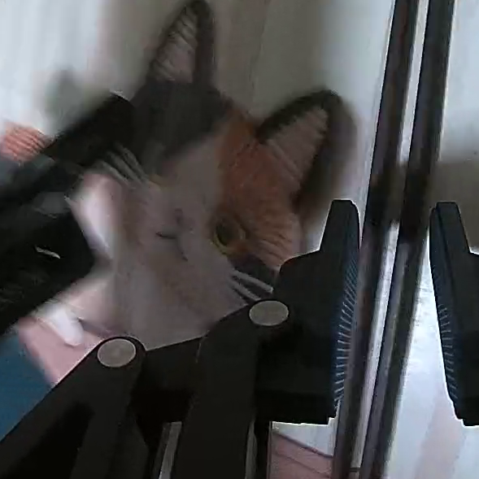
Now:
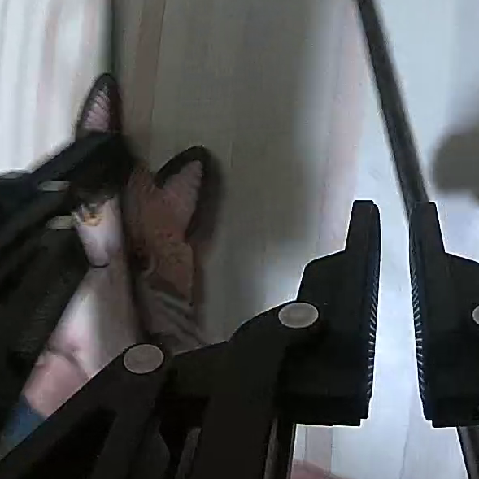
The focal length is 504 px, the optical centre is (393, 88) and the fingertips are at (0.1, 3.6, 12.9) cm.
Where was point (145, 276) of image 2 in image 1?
[226, 250]
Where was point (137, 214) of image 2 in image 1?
[224, 175]
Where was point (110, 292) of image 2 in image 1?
[173, 267]
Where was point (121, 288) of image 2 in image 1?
[193, 262]
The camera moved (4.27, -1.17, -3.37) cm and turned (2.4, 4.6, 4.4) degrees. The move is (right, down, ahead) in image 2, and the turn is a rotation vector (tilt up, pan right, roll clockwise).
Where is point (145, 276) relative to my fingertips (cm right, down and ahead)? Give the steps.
In image 1: (226, 250)
Lens distortion: too large to triangulate
Depth ≈ 18.9 cm
Right of the camera ≈ -10.8 cm
Down from the camera ≈ 8.2 cm
From the fingertips = (right, down, depth) − fingertips = (-10.8, 8.2, 18.9) − (0.1, 3.6, 12.9) = (-10.9, 4.6, 6.0) cm
If I closed now, would that point be between the fingertips? no
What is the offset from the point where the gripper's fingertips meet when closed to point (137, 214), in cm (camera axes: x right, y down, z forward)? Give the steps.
In image 1: (224, 175)
Lens distortion: too large to triangulate
Depth ≈ 19.2 cm
Right of the camera ≈ -11.0 cm
Down from the camera ≈ 5.4 cm
From the fingertips = (right, down, depth) − fingertips = (-11.0, 5.4, 19.2) − (0.1, 3.6, 12.9) = (-11.1, 1.8, 6.3) cm
If I closed now, would that point be between the fingertips? no
